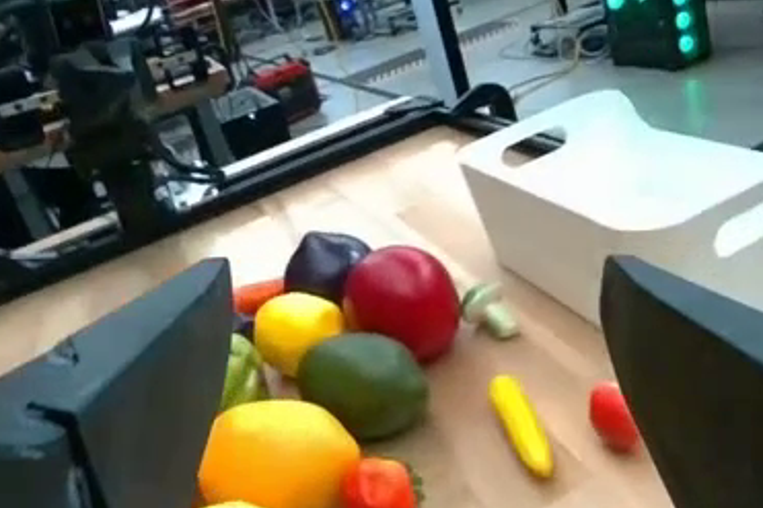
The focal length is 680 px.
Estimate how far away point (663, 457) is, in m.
0.093
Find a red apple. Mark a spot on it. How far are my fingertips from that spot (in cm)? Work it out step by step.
Where the fingertips would meet: at (419, 289), depth ≈ 10.9 cm
Red apple: at (400, 288), depth ≈ 38.0 cm
Ahead = object depth − fingertip depth = 38.0 − 10.9 = 27.1 cm
Right of the fingertips ≈ 1.5 cm
Down from the fingertips ≈ 4.6 cm
Total distance = √(ahead² + right² + down²) = √(27.1² + 1.5² + 4.6²) = 27.5 cm
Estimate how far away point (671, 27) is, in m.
3.384
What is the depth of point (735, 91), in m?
2.951
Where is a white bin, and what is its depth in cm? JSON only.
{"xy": [696, 204], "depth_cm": 30.6}
